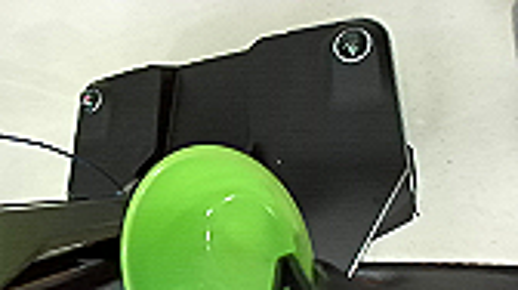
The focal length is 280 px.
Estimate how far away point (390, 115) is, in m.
0.390
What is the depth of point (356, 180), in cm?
38.7
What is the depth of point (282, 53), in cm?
46.1
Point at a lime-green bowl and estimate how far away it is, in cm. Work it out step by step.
Location: (217, 223)
Opposite edges: (124, 217), (300, 217)
Apparent size = 300 - 124 = 176 px
True size ≈ 11.1 cm
Distance from the camera = focal length × true size / apparent size = 280 × 11.1 / 176 = 17.7 cm
